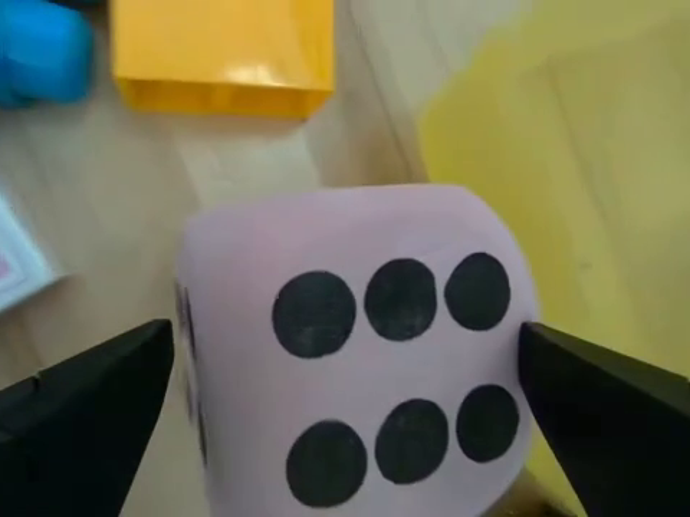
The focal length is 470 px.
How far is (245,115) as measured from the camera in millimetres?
160

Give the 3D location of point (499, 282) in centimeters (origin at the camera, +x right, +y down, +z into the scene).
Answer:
(3.4, 0.5, 10.7)

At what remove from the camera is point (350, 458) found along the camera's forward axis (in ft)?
0.315

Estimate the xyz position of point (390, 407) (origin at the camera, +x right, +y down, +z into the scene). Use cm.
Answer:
(0.9, 3.1, 9.9)

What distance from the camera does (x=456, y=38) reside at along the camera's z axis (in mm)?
184

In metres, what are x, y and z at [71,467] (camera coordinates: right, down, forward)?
(-0.041, 0.031, 0.065)

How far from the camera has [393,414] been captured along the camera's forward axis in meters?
0.099

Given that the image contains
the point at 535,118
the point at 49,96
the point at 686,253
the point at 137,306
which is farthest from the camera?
the point at 686,253

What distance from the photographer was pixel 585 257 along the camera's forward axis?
20.7 cm

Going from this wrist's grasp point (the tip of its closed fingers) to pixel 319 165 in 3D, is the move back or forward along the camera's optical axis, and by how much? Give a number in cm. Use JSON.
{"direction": "forward", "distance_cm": 6.0}

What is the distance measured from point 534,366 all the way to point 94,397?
0.086 metres

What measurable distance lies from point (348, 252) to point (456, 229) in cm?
2.5

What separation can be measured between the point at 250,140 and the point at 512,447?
0.122 metres

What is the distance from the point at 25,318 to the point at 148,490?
0.072 metres

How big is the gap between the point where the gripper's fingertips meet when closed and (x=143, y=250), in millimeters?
83

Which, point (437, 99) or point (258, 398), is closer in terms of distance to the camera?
point (258, 398)

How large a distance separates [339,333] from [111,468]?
48 millimetres

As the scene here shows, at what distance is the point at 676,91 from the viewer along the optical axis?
0.219m

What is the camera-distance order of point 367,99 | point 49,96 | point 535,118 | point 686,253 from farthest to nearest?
point 686,253, point 535,118, point 367,99, point 49,96

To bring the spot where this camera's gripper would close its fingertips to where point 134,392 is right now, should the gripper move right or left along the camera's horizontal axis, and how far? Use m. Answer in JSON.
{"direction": "left", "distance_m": 0.040}

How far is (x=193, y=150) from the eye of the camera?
15.5cm

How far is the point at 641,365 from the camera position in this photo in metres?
0.087

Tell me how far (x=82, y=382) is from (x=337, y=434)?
0.163 feet

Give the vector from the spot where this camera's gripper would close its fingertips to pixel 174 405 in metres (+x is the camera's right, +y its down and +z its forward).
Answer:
(-0.060, 0.032, 0.048)

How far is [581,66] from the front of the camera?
20.3cm

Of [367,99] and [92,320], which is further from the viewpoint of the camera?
[367,99]

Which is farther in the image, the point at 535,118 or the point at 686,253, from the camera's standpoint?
the point at 686,253
